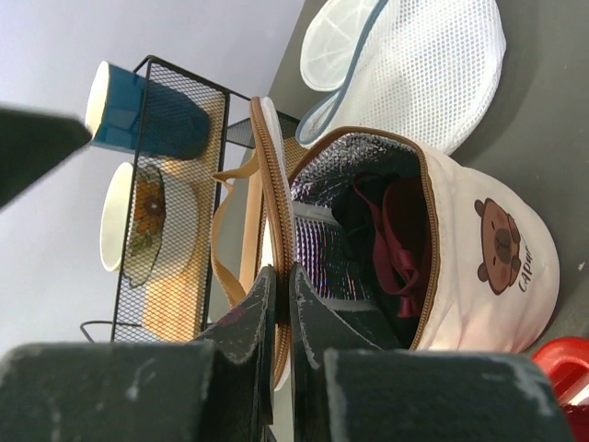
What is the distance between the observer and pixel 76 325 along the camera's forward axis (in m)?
0.742

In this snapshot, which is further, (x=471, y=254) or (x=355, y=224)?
(x=355, y=224)

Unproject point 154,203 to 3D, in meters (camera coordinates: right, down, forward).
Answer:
(-0.138, -0.020, 0.355)

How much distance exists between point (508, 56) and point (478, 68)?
0.042 metres

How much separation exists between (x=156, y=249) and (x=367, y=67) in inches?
11.01

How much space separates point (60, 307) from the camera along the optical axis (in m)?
0.701

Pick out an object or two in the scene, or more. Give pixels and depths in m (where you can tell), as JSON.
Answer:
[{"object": "dark blue mug", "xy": [138, 115], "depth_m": 0.342}, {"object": "black soft fabric bra", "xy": [359, 203], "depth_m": 0.301}, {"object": "black wire mesh basket", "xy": [198, 92]}, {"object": "dark red garment", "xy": [400, 244], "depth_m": 0.256}]

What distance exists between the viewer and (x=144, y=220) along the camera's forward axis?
0.346 m

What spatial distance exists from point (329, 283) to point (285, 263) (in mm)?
170

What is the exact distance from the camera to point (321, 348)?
0.071m

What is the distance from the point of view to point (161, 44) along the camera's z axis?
1.855 feet

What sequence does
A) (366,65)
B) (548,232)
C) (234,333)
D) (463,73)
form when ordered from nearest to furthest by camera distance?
(234,333) → (548,232) → (463,73) → (366,65)

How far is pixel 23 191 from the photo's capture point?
17.6cm

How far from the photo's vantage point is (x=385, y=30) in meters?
0.348

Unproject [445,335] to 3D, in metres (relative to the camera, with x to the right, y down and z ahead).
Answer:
(0.084, 0.062, 0.198)

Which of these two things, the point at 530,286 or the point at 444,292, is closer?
the point at 444,292

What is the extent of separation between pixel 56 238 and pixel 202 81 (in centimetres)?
44.5

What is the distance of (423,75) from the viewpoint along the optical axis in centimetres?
33.9
